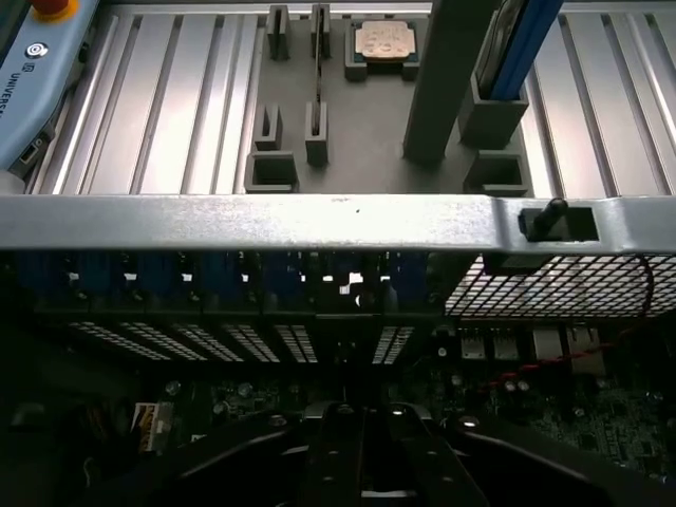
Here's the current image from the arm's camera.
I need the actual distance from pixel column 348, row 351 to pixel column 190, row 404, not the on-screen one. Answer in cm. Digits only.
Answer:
10.2
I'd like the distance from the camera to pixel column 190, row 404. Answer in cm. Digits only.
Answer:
23.4
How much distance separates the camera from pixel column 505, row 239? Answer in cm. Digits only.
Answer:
10.6
